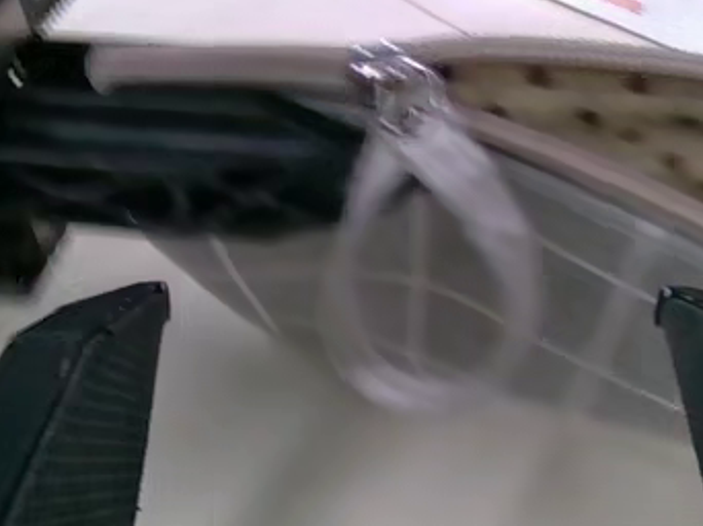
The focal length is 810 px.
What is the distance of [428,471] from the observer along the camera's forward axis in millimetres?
202

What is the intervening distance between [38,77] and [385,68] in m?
0.063

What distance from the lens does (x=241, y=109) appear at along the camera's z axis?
125 millimetres

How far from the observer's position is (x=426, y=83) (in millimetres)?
113

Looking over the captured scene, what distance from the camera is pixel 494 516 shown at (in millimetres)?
195

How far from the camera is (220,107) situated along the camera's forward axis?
0.411 ft

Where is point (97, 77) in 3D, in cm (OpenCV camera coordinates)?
(-4.1, -3.0, 12.9)

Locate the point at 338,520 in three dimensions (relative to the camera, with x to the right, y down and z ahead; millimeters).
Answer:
(-3, 61, 193)

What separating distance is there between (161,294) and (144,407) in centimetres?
1.4

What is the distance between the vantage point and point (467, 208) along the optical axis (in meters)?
0.117

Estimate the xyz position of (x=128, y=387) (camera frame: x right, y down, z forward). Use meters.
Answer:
(-0.023, 0.013, 0.084)

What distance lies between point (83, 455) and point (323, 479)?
0.444 ft

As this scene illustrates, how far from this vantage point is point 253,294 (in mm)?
166

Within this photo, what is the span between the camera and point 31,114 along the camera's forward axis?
0.425ft

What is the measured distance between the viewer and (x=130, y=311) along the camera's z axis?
0.087m

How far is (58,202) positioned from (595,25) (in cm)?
28.3
